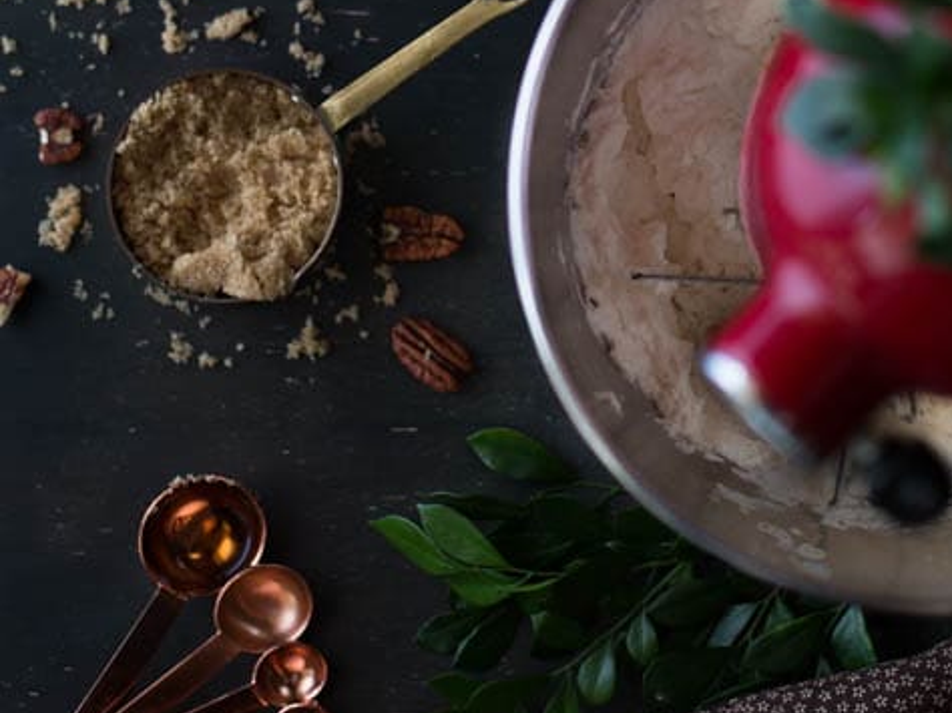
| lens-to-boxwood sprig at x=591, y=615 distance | 101 centimetres |
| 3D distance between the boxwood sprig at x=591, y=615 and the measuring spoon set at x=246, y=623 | 12 centimetres |
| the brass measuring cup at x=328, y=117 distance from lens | 104 centimetres |
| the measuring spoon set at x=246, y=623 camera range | 104 centimetres |
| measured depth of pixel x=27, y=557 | 105 centimetres |
